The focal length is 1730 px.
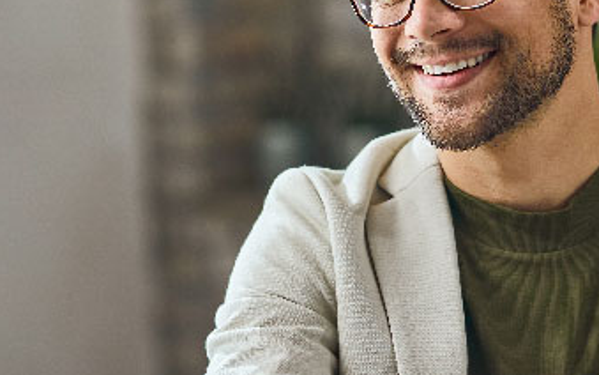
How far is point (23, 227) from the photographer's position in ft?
13.9

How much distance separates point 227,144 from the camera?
441cm

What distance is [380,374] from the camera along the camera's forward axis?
5.18 ft

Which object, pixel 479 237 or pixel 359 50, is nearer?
pixel 479 237

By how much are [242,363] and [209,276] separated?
2744 mm

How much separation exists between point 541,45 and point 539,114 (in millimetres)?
65

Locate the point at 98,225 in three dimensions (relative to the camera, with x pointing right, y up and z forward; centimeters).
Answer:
(-51, -10, 435)

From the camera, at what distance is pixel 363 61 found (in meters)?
4.35

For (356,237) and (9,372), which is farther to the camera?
(9,372)

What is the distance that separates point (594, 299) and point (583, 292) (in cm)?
1

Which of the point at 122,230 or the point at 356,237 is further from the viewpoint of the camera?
the point at 122,230

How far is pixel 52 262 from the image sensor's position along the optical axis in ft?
14.0

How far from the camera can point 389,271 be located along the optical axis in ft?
5.33

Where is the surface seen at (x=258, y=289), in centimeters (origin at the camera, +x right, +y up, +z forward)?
(-4, -9, 162)

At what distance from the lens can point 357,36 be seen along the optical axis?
437 centimetres

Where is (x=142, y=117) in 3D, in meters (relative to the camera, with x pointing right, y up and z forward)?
(-0.40, 0.18, 4.39)

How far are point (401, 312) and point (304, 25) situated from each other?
2.98 metres

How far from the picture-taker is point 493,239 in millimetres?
1664

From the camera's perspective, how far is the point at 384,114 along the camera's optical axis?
4044 mm

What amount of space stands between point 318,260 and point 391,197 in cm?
12

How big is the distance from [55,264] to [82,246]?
0.09 m
